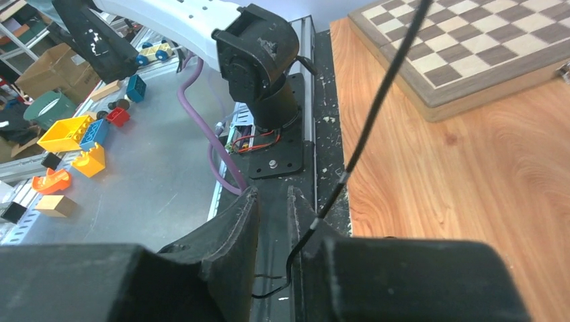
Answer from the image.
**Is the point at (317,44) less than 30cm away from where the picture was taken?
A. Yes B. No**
B. No

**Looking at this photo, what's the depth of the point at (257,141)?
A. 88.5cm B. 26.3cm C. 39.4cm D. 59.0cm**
C. 39.4cm

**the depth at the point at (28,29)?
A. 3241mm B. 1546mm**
A. 3241mm

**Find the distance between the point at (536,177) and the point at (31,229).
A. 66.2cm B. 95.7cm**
A. 66.2cm

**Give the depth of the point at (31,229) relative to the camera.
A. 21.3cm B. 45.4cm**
B. 45.4cm

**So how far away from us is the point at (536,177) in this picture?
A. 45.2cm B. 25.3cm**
B. 25.3cm

